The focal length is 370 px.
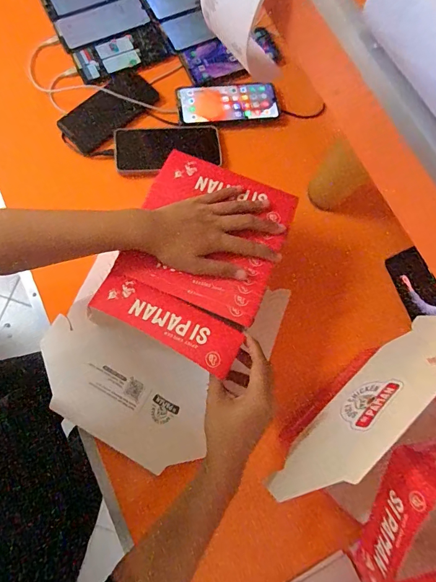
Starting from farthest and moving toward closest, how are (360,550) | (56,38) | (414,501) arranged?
(56,38), (360,550), (414,501)

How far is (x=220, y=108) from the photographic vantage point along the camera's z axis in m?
0.609

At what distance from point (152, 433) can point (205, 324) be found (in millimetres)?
179

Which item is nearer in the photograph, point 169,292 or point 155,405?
point 169,292

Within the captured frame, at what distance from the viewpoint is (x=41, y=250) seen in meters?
0.379

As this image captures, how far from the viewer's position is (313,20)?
0.309 metres

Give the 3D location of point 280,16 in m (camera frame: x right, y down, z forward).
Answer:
(0.051, -0.231, 0.307)

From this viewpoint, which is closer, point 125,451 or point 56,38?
point 125,451

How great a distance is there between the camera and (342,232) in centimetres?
60.1

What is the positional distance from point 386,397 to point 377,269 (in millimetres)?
228

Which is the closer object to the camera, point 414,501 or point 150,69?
point 414,501

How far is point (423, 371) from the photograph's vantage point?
1.351ft

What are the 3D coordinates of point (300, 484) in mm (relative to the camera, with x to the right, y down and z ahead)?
(81, 193, 387)

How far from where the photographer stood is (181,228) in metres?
0.421

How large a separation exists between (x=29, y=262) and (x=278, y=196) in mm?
315

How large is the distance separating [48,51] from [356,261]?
0.635 m

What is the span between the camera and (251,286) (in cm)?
44.2

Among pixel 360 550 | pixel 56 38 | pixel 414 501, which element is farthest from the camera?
pixel 56 38

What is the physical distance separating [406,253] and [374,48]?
0.368 metres

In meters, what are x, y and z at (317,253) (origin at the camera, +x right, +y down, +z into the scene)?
(0.160, -0.063, 0.617)

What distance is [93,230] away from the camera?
39.4cm

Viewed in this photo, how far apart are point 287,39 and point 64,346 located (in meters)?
0.440

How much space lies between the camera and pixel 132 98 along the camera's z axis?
1.978 ft
